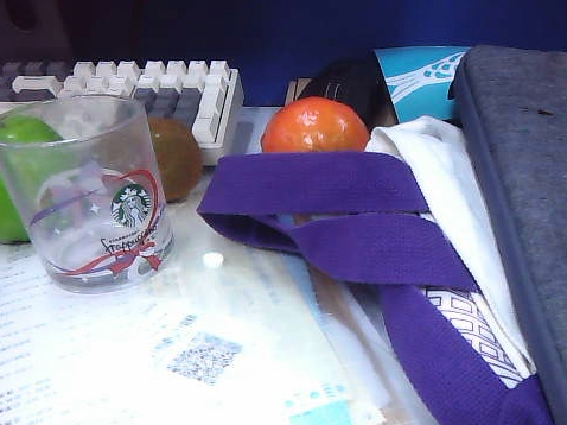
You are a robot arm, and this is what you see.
Query: How far into the scene is the swirled tumbler, counting from the camera? Report lengths in cm.
Result: 27.3
